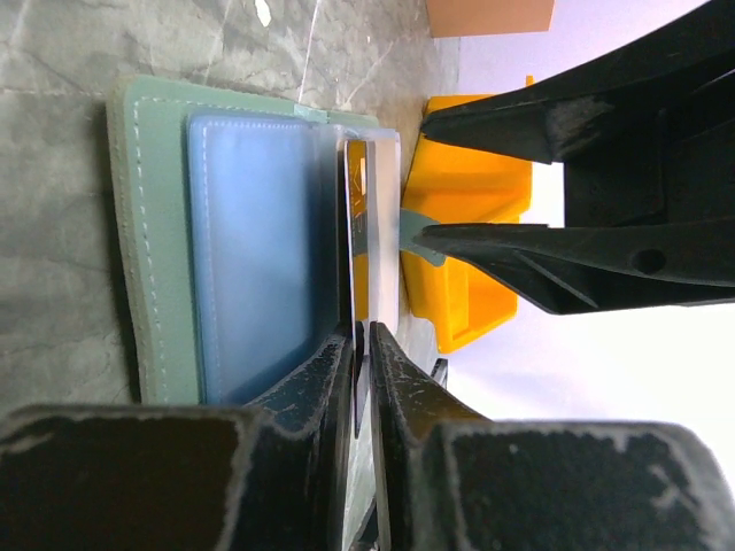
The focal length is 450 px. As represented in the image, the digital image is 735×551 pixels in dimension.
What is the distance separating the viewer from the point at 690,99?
0.163 m

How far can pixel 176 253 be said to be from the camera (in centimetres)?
8.1

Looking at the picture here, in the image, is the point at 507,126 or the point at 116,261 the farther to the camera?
the point at 507,126

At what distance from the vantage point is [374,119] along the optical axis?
21.4 centimetres

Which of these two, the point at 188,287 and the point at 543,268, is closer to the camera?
the point at 188,287

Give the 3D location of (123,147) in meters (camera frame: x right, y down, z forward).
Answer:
(-0.037, -0.020, 0.068)

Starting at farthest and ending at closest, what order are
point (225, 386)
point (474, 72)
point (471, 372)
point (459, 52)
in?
1. point (471, 372)
2. point (474, 72)
3. point (459, 52)
4. point (225, 386)

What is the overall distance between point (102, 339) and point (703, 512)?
82 mm

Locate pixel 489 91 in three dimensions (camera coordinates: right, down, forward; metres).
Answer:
(0.161, -0.245, 0.586)

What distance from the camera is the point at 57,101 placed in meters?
0.065

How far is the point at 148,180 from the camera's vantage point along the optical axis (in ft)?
0.237

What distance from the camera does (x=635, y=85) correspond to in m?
0.153

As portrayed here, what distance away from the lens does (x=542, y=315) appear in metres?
0.607

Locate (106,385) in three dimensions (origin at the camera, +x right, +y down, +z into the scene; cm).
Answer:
(-4.5, 1.8, 7.7)

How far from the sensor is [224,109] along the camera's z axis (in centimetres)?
9.0

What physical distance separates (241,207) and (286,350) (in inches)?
1.75

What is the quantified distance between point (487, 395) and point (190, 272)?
621 mm

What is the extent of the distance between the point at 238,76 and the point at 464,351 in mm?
585

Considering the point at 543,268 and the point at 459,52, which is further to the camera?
the point at 459,52

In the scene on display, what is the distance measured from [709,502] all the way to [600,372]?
25.37 inches

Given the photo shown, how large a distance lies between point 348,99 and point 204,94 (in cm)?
10.7

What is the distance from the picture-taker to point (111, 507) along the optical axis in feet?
0.094

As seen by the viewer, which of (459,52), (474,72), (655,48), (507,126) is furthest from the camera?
(474,72)
